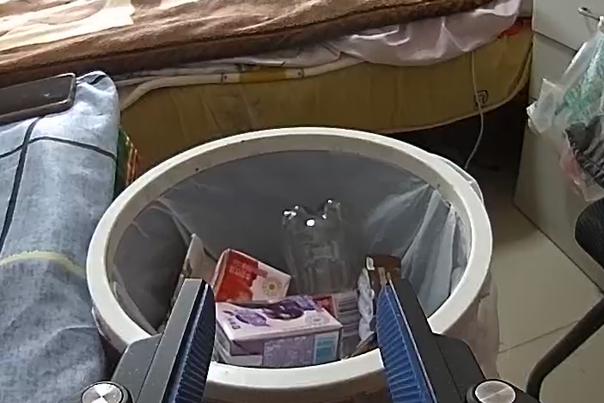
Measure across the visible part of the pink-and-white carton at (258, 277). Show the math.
Actual size ≈ 5.4 cm
Endpoints: (213, 275), (290, 279)
Apparent size = √((290 − 213)² + (279 − 275)²) = 77 px
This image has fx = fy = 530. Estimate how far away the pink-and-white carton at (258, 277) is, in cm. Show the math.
Distance from the camera = focal length × actual size / apparent size = 530 × 5.4 / 77 = 37.2 cm
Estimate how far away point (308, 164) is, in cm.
41.1
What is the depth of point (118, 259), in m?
0.318
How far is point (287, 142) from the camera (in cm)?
41.0
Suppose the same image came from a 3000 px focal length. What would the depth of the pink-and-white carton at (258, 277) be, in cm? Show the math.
Distance from the camera = focal length × actual size / apparent size = 3000 × 5.4 / 77 = 210.4 cm
